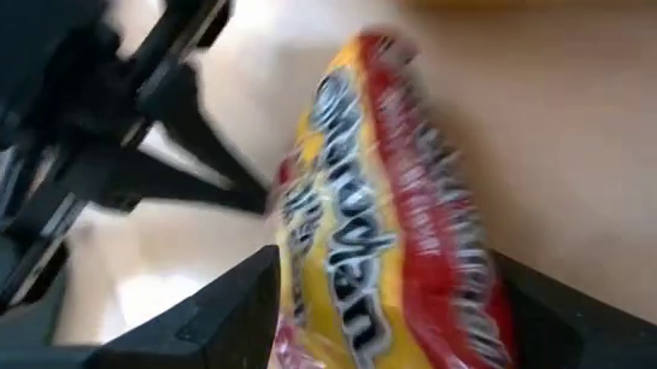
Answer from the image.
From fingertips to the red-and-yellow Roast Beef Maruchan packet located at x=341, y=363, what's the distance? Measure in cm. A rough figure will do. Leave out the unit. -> 3
